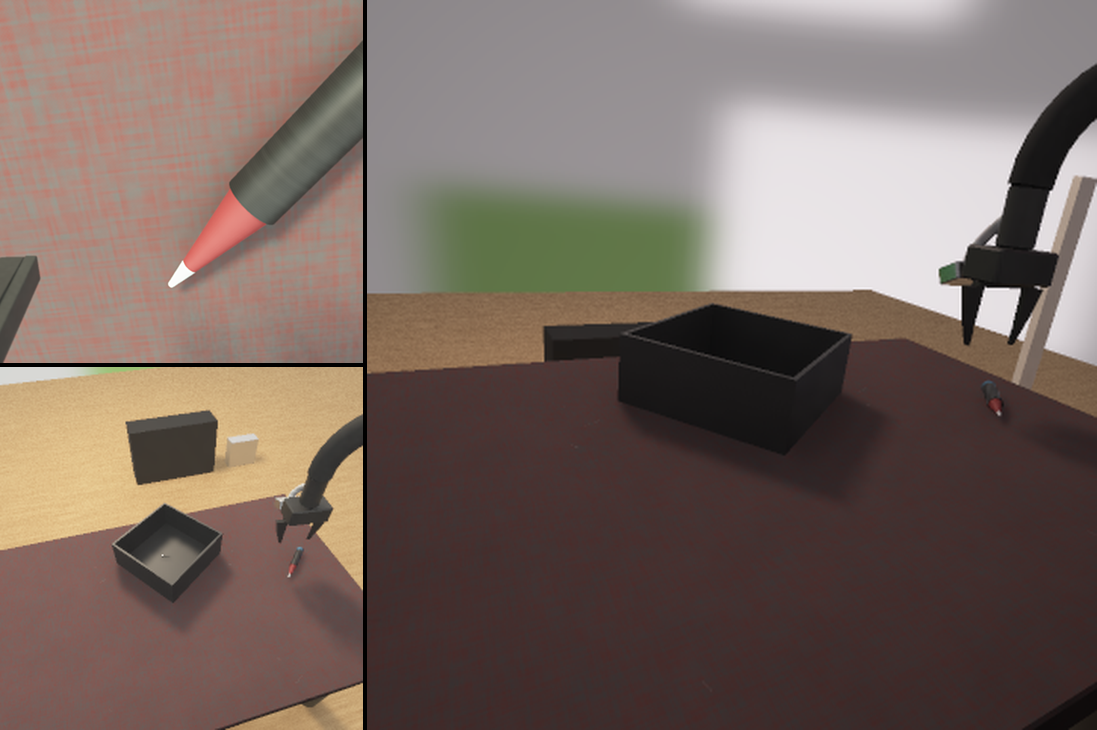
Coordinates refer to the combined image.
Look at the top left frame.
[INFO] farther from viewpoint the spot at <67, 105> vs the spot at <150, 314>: spot at <150, 314>
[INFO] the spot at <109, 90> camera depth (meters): 0.16
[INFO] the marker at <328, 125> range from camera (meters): 0.14
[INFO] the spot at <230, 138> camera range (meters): 0.16
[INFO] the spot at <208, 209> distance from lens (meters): 0.17
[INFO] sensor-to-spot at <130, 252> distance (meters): 0.18
